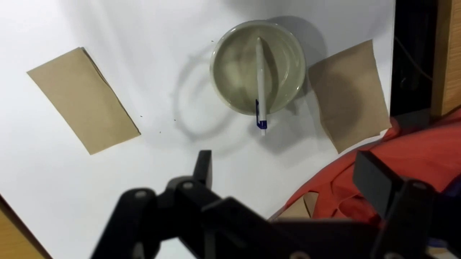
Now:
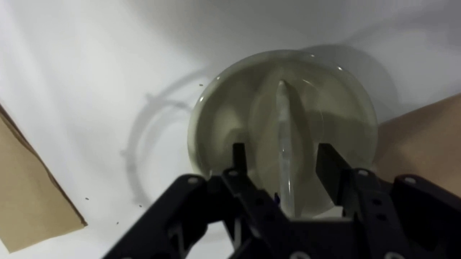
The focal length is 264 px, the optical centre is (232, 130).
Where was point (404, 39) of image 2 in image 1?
[327, 12]
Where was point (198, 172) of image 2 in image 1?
[214, 88]
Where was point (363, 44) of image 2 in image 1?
[305, 15]
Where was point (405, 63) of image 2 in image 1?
[329, 27]
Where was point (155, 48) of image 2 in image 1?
[185, 19]
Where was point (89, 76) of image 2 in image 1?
[145, 36]
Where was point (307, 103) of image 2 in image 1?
[274, 51]
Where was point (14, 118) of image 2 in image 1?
[98, 64]
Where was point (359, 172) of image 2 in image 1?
on the gripper
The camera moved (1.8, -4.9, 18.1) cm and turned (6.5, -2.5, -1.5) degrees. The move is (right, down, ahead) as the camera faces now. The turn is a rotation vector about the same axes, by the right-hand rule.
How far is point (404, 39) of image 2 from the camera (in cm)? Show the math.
In image 1: (327, 12)
Lens distortion: small
Corrected for the turn = (327, 12) rotated by (-6.5, 2.5, 1.5) degrees = (338, 47)
Parallax in x = 338 - 404 = -66 px
Pixels from centre = 338 - 232 = 106 px
Depth = (focal length * move right - pixels from centre * move ahead) / parallax = (264 * 1.8 - 106 * 18.1) / (-66) = (475.2 - 1918.6) / (-66) = -1443.4 / (-66) = 21.9 cm
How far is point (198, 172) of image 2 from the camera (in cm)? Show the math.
In image 1: (214, 88)
Lens distortion: small
Corrected for the turn = (214, 88) rotated by (-6.5, 2.5, 1.5) degrees = (226, 118)
Parallax in y = 118 - 172 = -54 px
Pixels from centre = 118 - 130 = -12 px
Depth = (focal length * move down - pixels from centre * move ahead) / parallax = (264 * (-4.9) - (-12) * 18.1) / (-54) = (-1293.6 - (-217.2)) / (-54) = -1076.4 / (-54) = 19.9 cm
